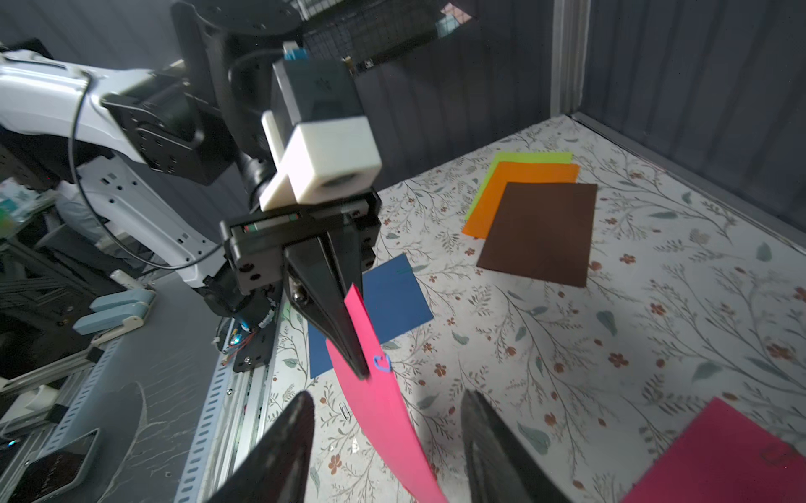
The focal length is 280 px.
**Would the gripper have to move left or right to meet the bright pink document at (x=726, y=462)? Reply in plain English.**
It's right for the bright pink document at (x=726, y=462).

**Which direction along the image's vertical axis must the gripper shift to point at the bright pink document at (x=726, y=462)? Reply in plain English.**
Down, as the camera sees it.

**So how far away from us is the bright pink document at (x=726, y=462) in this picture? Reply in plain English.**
Approximately 0.241 m.

